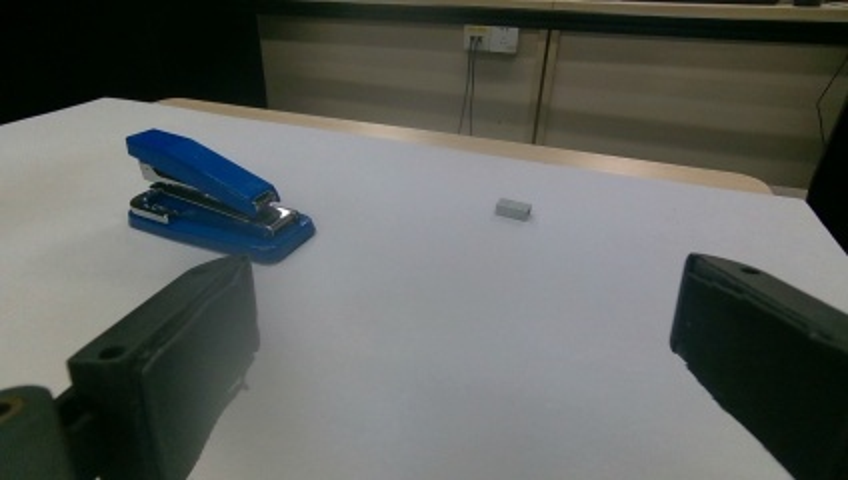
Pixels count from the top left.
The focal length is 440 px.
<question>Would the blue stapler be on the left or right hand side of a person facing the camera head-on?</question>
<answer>Right</answer>
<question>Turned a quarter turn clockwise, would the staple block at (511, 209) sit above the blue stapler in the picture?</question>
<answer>No</answer>
